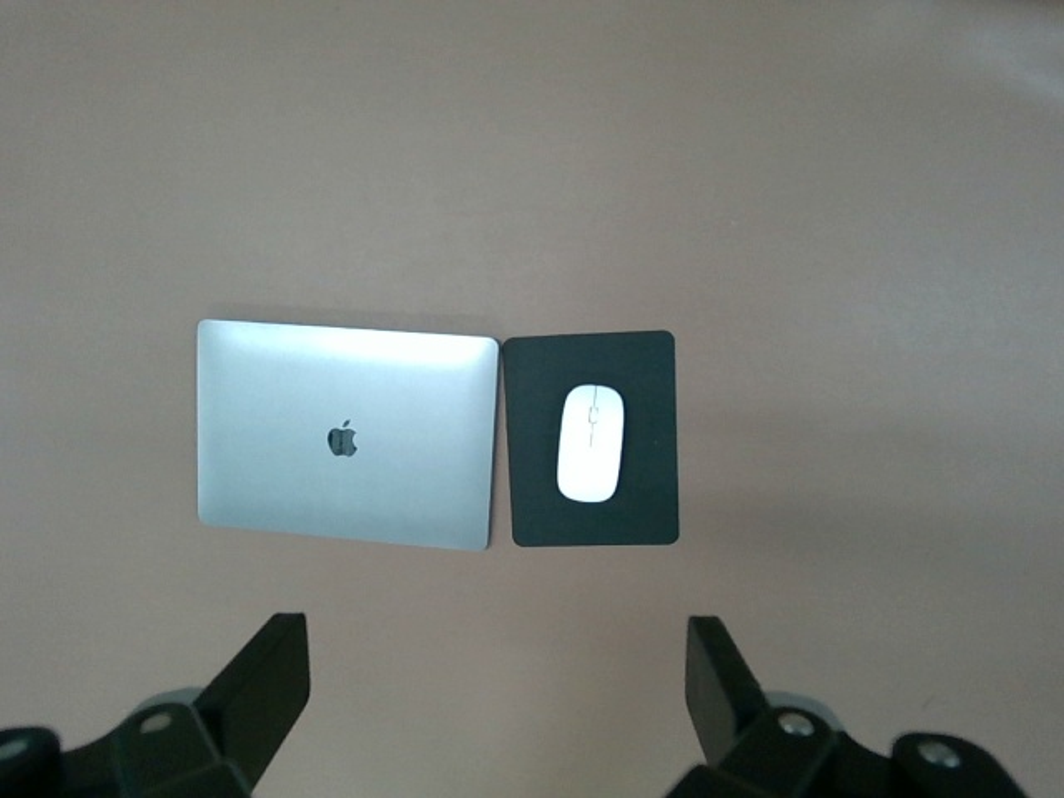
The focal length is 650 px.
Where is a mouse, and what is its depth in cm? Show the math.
Position in the image: (589, 441)
Opposite edges: (586, 501), (595, 385)
Size in the image = √((595 − 586)² + (501 − 385)²) = 116 px
Physical size ≈ 11.3 cm
Depth = focal length × physical size / size in the image = 650 × 11.3 / 116 = 63.3 cm
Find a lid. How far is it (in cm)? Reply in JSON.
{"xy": [346, 434], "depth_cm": 64.2}
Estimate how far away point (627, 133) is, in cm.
59.7
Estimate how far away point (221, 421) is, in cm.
65.4
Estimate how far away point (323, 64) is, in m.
0.613
